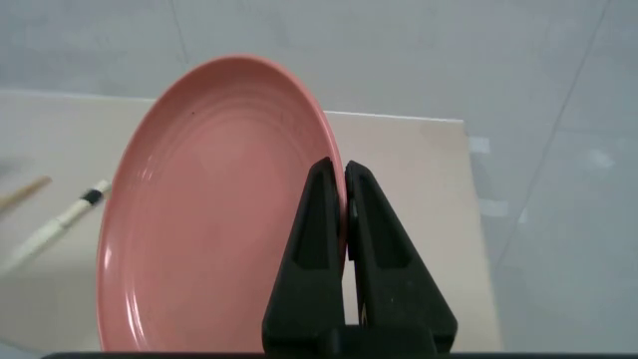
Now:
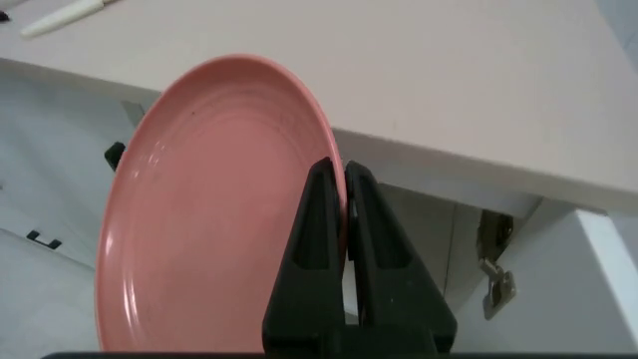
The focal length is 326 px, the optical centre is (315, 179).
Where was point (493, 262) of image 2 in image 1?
out of view
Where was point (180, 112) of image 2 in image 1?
moved
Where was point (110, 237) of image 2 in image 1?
moved
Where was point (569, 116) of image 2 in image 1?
out of view
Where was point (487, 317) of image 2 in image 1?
out of view
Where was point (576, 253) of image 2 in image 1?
out of view
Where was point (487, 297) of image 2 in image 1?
out of view
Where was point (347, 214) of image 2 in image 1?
on the gripper
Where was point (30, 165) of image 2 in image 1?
out of view
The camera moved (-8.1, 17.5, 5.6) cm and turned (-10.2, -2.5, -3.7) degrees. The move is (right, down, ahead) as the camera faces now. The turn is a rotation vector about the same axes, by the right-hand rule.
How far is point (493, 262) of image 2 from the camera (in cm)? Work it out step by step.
Match in image 1: out of view, so can't triangulate
Estimated depth: about 28.0 cm
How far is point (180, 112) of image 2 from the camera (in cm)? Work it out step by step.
Match in image 1: it moved, so can't triangulate
Estimated depth: about 17.2 cm
